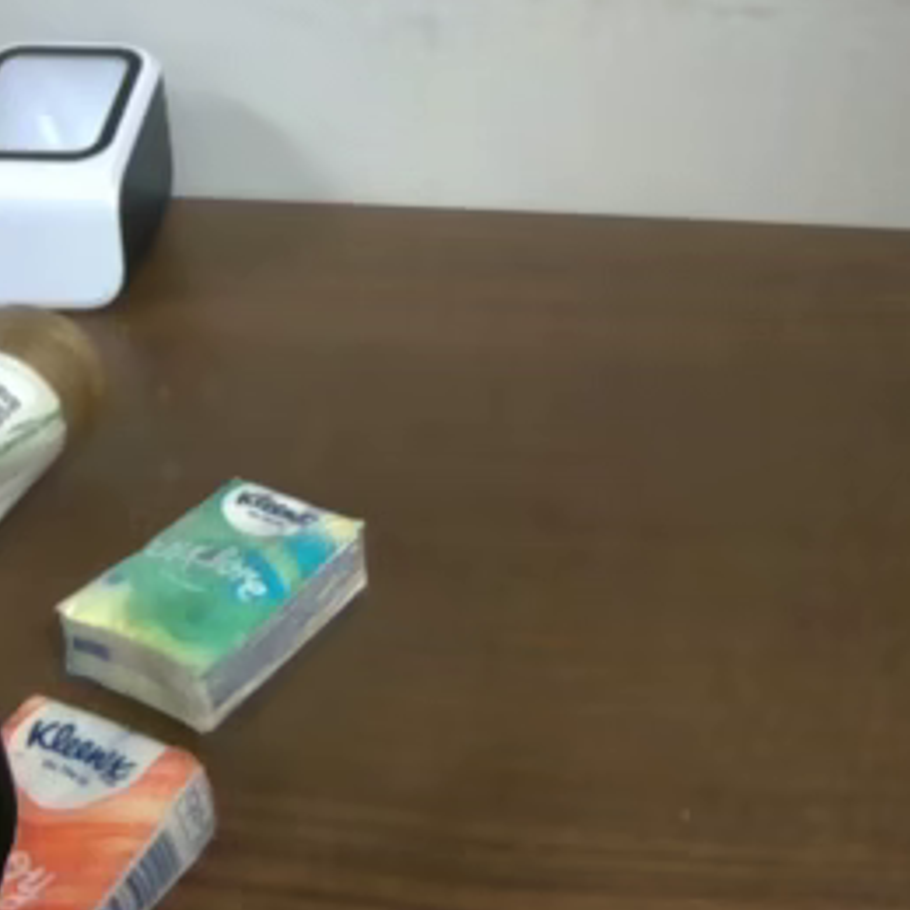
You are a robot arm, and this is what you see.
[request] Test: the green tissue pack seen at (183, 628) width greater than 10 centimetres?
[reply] no
